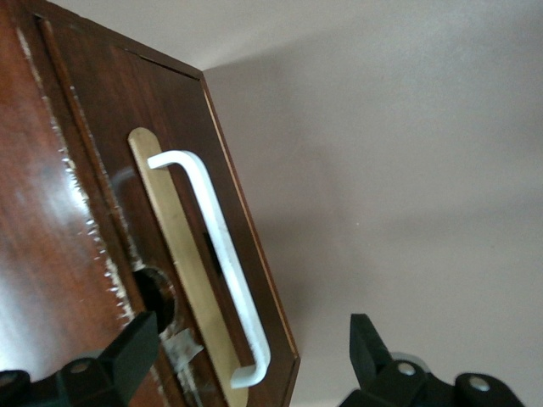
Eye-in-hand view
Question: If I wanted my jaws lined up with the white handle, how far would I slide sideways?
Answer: 0.3 inches left

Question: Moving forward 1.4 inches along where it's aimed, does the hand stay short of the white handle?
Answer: yes

